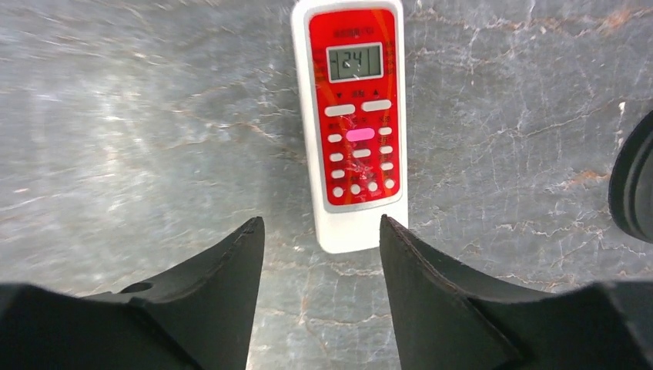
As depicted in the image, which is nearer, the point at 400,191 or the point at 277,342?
the point at 400,191

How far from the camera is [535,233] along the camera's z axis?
239 millimetres

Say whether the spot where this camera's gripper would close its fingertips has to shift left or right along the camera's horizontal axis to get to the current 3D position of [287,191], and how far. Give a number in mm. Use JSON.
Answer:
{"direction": "left", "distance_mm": 20}

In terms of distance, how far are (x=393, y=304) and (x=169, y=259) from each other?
0.431 feet

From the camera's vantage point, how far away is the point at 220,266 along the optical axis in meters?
0.09

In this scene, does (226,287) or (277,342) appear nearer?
(226,287)

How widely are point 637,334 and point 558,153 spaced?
232 millimetres

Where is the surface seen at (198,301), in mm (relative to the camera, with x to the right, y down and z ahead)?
(-27, 25, 71)

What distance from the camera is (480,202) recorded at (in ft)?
0.72

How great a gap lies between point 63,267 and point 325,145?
0.507 ft

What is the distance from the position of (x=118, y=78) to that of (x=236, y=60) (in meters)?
0.06

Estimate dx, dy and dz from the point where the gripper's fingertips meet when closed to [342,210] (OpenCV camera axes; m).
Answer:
(0.011, -0.004, 0.032)

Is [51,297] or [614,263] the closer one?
[51,297]

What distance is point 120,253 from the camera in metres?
0.18

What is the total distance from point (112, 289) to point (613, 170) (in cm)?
33.8

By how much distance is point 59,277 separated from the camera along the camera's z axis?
0.18 meters

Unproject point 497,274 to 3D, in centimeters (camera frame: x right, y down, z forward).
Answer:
(12.7, 6.6, 24.4)

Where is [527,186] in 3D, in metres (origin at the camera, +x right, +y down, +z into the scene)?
(0.137, 0.001, 0.224)

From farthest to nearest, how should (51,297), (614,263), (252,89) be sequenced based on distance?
(614,263) → (252,89) → (51,297)

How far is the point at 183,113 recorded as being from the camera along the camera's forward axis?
166 mm

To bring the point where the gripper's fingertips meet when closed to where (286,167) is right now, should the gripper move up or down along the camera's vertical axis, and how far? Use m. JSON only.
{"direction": "up", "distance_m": 0.027}

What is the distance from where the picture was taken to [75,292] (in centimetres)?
18.2

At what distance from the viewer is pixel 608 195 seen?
243 millimetres

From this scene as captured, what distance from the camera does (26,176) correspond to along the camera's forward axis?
0.524 feet

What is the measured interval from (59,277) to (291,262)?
0.12m

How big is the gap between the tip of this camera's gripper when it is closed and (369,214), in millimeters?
45

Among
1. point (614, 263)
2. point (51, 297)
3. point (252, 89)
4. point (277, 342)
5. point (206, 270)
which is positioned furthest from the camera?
point (614, 263)
